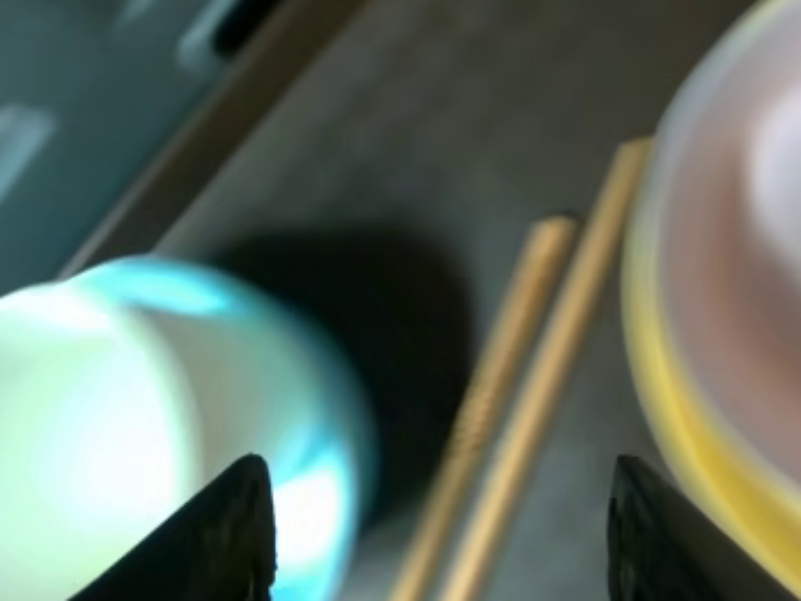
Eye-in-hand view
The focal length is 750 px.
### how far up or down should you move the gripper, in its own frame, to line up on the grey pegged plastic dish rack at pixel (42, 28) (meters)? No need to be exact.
up by 0.04 meters

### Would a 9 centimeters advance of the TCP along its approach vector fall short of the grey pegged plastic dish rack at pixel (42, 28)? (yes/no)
yes

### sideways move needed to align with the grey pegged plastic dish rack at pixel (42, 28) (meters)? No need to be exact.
left by 0.10 meters

